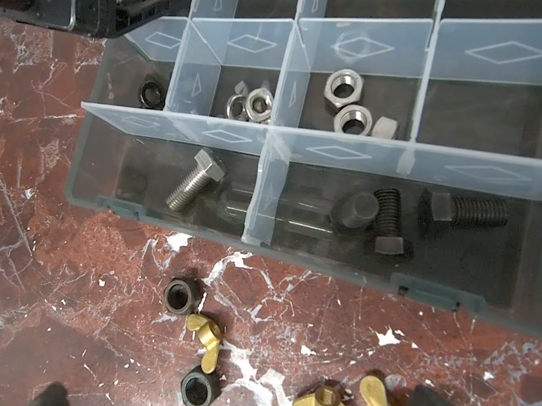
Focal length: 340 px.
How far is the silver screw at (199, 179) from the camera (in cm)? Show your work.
Physical size: about 4.9 cm
Opposite edges: (178, 212), (214, 158)
Size in the image = sqrt((214 - 178)^2 + (212 - 158)^2) = 65 px
Distance = focal length * physical size / size in the image = 340 * 4.9 / 65 = 25.6 cm
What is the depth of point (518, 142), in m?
0.199
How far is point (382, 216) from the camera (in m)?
0.201
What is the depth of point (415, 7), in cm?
23.0
